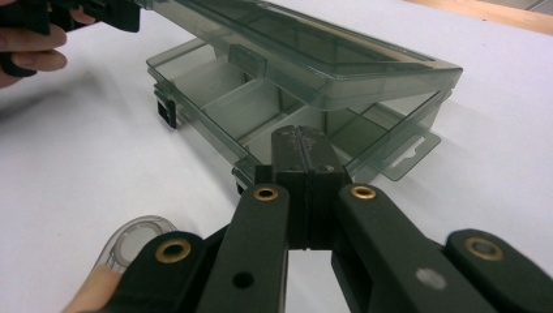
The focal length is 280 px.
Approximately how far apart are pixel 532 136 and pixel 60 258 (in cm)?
31.2

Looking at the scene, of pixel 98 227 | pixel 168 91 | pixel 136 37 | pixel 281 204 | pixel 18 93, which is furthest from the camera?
pixel 136 37

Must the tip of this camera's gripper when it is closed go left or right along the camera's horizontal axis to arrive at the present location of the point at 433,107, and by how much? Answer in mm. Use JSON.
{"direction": "right", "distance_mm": 86}

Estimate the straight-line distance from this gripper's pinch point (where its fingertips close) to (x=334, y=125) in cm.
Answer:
9.2

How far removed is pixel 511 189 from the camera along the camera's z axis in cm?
16.5

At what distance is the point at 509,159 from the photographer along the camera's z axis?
0.180 metres

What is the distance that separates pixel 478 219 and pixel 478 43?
20.6 centimetres

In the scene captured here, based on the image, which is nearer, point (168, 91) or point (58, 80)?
point (168, 91)

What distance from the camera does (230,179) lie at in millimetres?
194

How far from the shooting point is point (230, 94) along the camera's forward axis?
0.191 metres

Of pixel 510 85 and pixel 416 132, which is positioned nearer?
pixel 416 132

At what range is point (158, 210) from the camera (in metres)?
0.183

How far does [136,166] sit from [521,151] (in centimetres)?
26.6

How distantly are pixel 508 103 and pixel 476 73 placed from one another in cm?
4.3

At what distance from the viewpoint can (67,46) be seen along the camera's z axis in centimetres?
38.3

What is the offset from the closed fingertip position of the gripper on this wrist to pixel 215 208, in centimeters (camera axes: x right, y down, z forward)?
(-4.7, 2.6, 6.7)

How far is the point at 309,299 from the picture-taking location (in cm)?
13.7

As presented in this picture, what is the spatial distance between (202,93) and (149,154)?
0.212ft

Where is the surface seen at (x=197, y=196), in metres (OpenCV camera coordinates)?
(-0.052, 0.026, 0.187)

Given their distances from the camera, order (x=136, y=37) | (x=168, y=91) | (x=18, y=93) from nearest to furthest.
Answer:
(x=168, y=91), (x=18, y=93), (x=136, y=37)

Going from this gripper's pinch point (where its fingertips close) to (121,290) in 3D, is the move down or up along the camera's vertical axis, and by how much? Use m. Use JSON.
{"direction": "down", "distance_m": 0.017}

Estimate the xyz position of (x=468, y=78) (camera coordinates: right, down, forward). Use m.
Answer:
(0.164, -0.066, 0.240)

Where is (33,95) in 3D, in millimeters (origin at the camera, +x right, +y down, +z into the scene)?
(-261, -65, 303)

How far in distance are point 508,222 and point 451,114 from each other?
9.2 centimetres

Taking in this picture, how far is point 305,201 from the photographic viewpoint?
0.079 m

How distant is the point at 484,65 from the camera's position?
24.9 centimetres

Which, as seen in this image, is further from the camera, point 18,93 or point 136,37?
point 136,37
